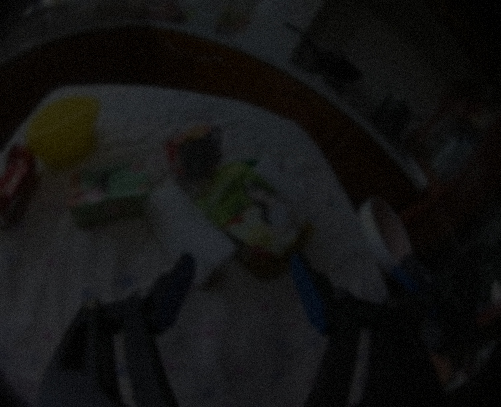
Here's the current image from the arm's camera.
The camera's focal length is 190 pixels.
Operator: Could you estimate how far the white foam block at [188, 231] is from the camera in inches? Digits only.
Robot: 5.3
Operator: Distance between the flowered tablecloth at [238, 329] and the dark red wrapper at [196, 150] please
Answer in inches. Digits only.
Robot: 6.9
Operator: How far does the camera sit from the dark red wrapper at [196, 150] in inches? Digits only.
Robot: 7.2
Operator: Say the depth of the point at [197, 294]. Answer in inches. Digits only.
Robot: 6.2
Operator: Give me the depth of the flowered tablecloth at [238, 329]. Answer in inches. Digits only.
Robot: 5.9
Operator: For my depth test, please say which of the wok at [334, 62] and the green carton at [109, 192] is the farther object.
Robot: wok
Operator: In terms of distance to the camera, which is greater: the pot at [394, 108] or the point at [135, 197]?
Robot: pot at [394, 108]
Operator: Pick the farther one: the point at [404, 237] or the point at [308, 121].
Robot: point at [308, 121]
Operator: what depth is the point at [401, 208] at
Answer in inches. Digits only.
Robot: 30.0
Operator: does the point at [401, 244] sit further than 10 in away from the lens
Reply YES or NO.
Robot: YES
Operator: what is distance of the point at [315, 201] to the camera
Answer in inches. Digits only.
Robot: 12.1
